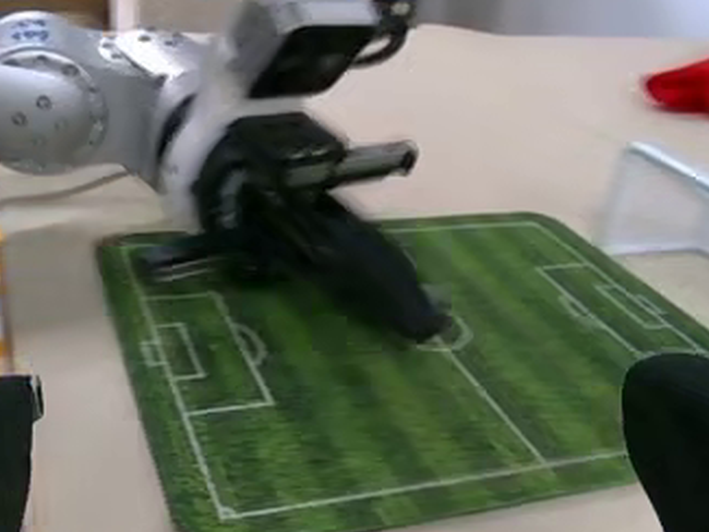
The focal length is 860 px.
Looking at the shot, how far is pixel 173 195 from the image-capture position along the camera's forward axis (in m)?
0.35

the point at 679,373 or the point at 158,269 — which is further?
the point at 158,269

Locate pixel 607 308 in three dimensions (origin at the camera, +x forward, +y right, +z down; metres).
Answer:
(0.373, 0.107, 0.019)

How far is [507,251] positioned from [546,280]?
3.0 centimetres

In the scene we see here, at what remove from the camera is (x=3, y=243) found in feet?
1.21

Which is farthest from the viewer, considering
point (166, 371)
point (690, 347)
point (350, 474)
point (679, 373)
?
point (690, 347)

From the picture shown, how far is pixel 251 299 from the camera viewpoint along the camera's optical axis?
344 mm

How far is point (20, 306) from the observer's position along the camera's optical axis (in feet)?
1.06

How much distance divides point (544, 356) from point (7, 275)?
8.47 inches

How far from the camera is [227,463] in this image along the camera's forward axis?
252mm

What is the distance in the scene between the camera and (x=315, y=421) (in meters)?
0.28

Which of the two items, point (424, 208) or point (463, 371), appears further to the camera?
point (424, 208)

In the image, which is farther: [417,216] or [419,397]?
[417,216]

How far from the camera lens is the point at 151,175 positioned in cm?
38.0

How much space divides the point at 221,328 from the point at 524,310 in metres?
0.13

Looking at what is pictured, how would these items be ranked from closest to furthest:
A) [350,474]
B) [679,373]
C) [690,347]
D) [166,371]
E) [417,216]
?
[679,373] < [350,474] < [166,371] < [690,347] < [417,216]

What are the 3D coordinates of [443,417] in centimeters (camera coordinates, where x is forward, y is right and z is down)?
(28.7, 3.0, 5.1)

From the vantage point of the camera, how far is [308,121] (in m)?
0.34

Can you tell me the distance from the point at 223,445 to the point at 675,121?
0.54 meters

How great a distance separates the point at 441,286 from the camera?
1.225 ft

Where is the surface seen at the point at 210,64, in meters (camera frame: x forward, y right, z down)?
(0.348, -0.058, -0.080)

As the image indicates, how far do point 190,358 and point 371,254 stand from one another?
8.0 centimetres

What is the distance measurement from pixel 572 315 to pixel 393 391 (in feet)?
0.34
